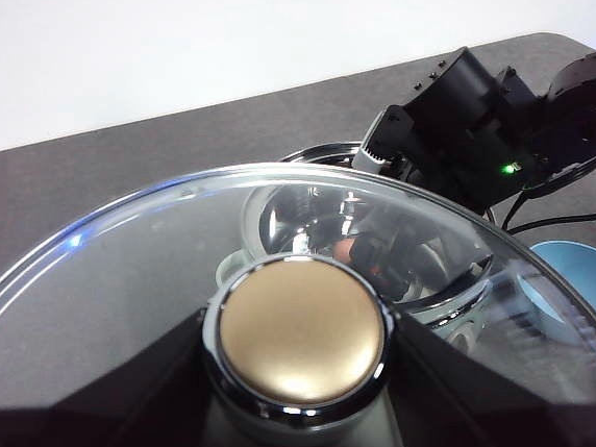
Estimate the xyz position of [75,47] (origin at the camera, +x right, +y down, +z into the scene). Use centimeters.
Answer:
(-33.9, -26.9, 72.5)

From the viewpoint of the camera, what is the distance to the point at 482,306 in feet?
0.581

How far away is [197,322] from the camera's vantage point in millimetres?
114

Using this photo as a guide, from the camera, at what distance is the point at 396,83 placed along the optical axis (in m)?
0.923

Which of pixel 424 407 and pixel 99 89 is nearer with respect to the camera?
pixel 424 407

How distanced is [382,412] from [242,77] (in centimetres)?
82.9

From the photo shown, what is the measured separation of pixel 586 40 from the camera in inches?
46.27

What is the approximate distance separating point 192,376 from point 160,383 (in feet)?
0.051

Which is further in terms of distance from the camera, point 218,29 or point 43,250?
point 218,29

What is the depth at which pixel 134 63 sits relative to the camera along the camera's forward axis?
0.776 metres

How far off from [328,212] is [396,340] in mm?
94

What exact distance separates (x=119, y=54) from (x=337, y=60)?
0.404 m

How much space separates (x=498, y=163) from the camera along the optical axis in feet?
1.093

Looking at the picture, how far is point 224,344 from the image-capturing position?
3.81 inches

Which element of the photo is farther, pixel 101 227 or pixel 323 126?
pixel 323 126

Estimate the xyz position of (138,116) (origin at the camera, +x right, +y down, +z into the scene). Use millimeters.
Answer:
(-283, -190, 839)

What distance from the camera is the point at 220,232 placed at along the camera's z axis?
0.607ft
